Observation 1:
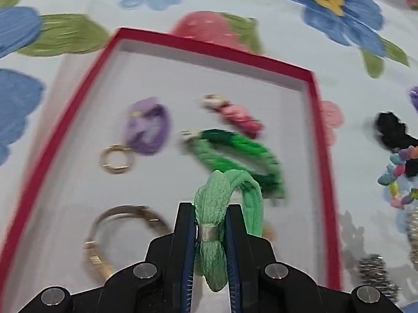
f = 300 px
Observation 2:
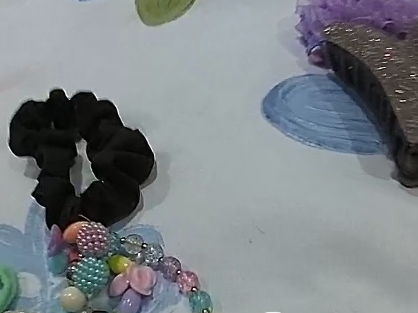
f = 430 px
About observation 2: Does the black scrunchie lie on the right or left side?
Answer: left
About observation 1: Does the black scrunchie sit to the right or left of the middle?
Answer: right
